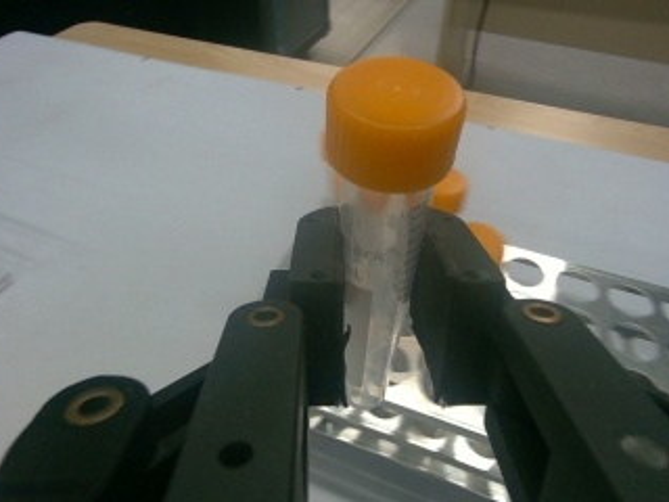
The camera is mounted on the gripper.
Find an orange-capped tube and give the pixel. Return JSON.
=> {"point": [394, 134]}
Point to the metal rack. Return JSON.
=> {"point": [634, 323]}
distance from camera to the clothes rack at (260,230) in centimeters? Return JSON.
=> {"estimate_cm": null}
